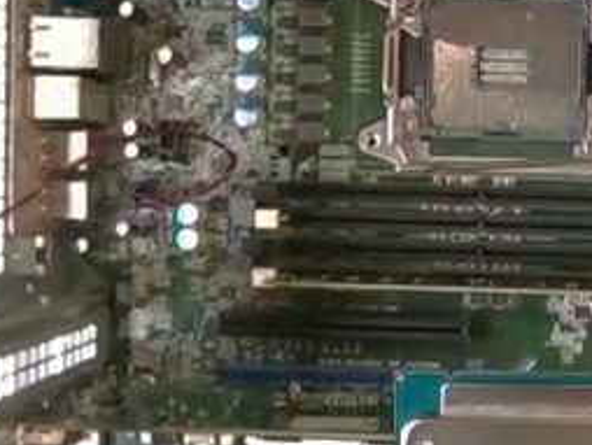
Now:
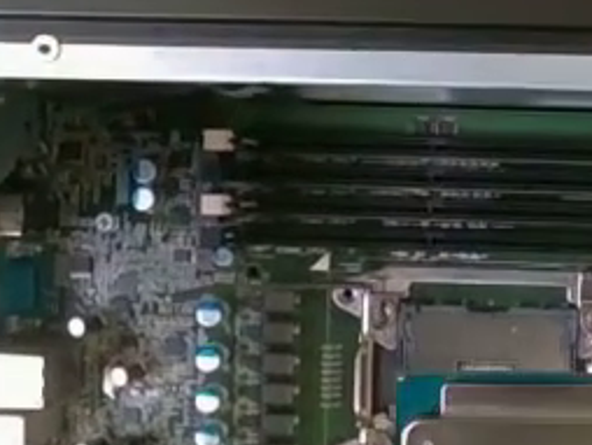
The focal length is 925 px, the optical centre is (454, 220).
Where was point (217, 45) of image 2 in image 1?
out of view
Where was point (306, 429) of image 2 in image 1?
[337, 113]
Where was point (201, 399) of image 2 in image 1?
[241, 80]
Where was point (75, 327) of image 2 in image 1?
[126, 10]
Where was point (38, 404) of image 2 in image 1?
[95, 67]
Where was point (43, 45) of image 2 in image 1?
out of view
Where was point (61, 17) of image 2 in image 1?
out of view
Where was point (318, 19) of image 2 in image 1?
out of view
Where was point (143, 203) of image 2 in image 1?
out of view
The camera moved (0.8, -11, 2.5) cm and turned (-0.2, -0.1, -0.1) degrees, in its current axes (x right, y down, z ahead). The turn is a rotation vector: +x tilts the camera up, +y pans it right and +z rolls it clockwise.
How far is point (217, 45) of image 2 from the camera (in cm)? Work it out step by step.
In image 1: out of view, so can't triangulate
Depth ≈ 15.6 cm
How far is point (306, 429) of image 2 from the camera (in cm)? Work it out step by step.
In image 1: (337, 113)
Lens distortion: small
Corrected for the turn = (337, 113) rotated by (0.2, 0.1, 0.1) degrees = (339, 110)
Shift in y = 110 - 429 = -319 px
Pixels from centre = 110 - 220 = -110 px
Depth = (focal length * move down - pixels from centre * move ahead) / shift = (925 * (-11) - (-110) * 2.5) / (-319) = (-10175 - (-275)) / (-319) = -9900 / (-319) = 31.0 cm
